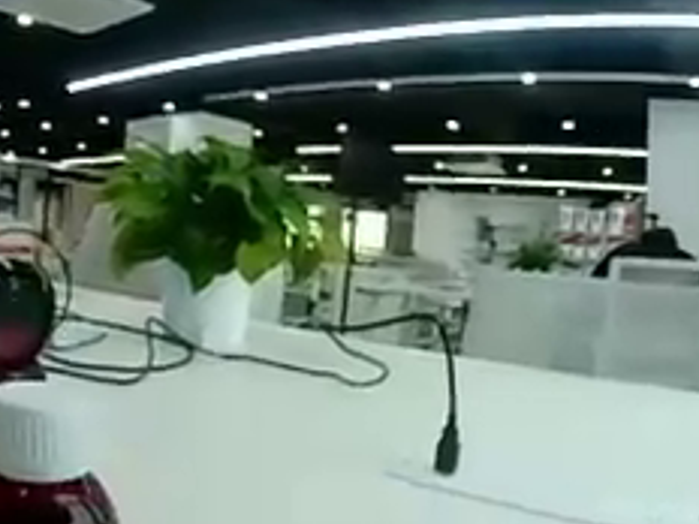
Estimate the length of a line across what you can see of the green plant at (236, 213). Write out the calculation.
Real span: about 28.2 cm
Edges: (115, 224), (310, 207)
Apparent span = sqrt((310 - 115)^2 + (224 - 207)^2) = 196 px
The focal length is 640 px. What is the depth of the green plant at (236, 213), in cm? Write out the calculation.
Distance = focal length * real span / apparent span = 640 * 28.2 / 196 = 92.1 cm
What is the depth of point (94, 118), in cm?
548.9
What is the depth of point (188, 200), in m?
0.87
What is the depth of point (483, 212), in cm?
495.7
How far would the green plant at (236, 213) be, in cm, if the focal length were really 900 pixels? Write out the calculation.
Distance = focal length * real span / apparent span = 900 * 28.2 / 196 = 129.5 cm
